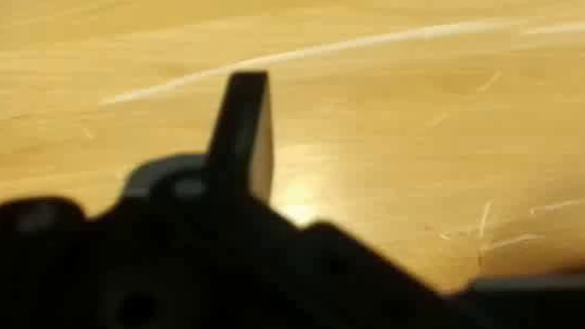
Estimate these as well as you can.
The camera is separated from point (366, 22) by 44.3 cm.
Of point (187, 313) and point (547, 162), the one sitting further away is point (547, 162).
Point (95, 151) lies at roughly 49.9 cm from the camera.
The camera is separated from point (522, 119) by 46.8 cm.
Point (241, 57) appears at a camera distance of 45.9 cm.
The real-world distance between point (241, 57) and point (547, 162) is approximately 20.0 cm.
